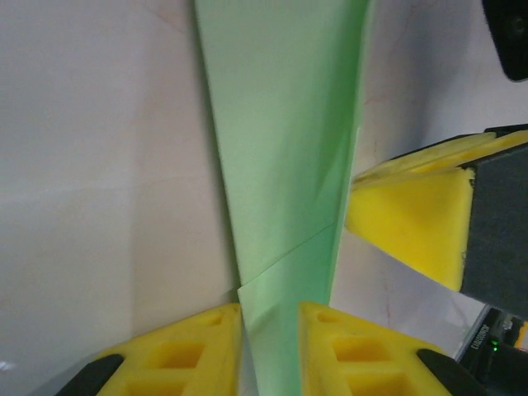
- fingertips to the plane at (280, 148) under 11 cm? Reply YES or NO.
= YES
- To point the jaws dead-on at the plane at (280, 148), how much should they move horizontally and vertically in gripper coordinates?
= right: 0.3 cm and up: 4.3 cm
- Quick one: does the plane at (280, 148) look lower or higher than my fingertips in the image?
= higher
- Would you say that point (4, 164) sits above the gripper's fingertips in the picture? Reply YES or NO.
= YES
